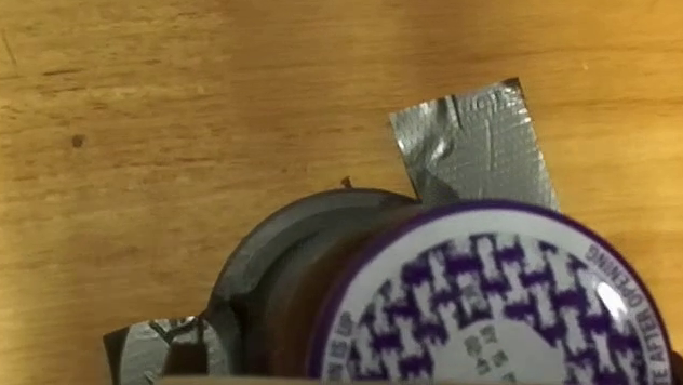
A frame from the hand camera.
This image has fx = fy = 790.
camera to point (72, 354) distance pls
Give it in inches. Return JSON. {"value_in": 10.0}
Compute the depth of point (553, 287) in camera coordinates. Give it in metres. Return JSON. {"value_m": 0.143}
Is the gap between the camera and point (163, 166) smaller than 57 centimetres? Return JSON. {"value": true}
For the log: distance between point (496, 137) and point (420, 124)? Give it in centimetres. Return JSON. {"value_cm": 2.7}
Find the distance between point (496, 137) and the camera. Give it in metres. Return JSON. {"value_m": 0.288}
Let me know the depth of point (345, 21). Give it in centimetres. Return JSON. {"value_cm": 28.5}
